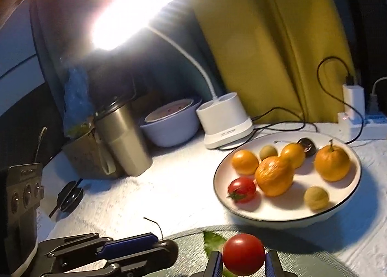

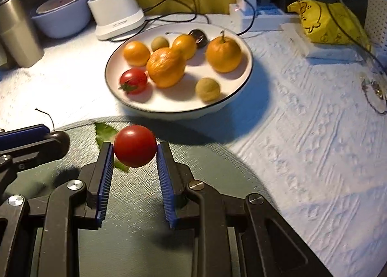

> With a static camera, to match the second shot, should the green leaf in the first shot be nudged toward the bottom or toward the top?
toward the top
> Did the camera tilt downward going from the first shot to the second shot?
yes
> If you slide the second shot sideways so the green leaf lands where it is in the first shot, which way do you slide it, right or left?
right
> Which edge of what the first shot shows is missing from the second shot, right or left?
left
